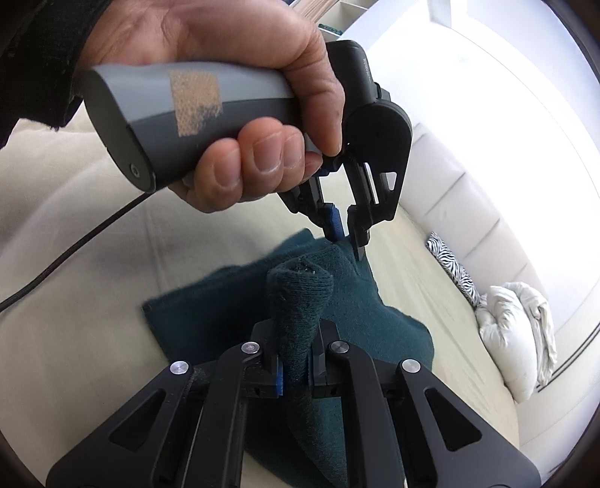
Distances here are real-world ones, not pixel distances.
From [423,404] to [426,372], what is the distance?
14mm

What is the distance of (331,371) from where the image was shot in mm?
66

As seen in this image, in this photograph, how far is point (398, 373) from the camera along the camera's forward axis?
6.0 centimetres

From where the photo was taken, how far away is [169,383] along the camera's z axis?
0.170ft

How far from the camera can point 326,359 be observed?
0.07 metres

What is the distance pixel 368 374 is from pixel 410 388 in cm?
1.3

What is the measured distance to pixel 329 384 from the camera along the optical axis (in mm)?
61

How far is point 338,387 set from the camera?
61 mm

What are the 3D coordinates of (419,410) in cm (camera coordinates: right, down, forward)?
(3.1, 4.1, 4.3)

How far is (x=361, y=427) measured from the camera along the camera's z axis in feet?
0.13

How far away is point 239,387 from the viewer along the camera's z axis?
53 mm

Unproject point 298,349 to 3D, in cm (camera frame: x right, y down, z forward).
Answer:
(-0.1, 3.3, 7.2)

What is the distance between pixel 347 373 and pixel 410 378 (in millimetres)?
19

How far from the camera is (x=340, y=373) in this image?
65 mm

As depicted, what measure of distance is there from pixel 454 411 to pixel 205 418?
0.06 meters

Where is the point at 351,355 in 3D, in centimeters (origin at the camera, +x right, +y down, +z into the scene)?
(1.6, 3.4, 6.7)

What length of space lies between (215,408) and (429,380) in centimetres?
5.9
